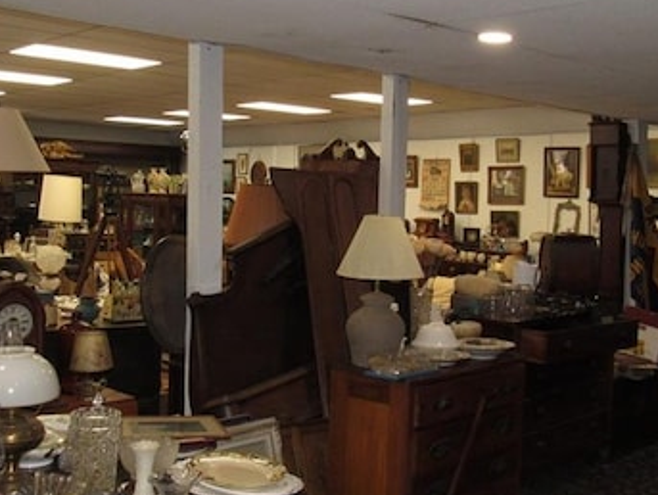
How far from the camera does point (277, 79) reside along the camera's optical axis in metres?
6.64

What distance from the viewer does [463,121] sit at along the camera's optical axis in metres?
9.42

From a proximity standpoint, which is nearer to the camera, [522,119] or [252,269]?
[252,269]

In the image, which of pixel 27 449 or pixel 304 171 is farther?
pixel 304 171

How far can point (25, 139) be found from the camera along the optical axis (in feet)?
14.0

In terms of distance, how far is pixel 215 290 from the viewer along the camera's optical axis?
380 cm

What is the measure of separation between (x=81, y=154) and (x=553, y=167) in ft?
21.2

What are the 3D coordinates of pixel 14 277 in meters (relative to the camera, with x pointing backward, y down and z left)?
(-4.56, 0.16, 1.73)

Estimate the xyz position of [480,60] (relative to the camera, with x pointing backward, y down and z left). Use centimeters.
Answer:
(-389, -91, -74)

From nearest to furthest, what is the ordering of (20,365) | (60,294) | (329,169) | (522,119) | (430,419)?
(20,365), (430,419), (329,169), (60,294), (522,119)

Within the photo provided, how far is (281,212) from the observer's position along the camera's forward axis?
4146mm

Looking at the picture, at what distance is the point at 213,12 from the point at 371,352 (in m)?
1.66

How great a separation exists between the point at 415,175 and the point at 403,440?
274 inches

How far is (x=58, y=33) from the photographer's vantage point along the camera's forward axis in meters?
4.82

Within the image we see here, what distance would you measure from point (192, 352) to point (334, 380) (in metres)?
0.67

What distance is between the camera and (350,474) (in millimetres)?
3746

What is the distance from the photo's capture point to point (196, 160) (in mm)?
3714

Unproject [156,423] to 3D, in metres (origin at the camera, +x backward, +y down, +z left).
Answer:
(-2.82, 0.60, 0.59)

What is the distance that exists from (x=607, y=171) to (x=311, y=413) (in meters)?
3.33

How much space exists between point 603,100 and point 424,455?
286 centimetres

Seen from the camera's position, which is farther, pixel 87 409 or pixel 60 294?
pixel 60 294

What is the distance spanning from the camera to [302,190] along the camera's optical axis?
4101mm

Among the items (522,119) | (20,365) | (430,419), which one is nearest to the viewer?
(20,365)
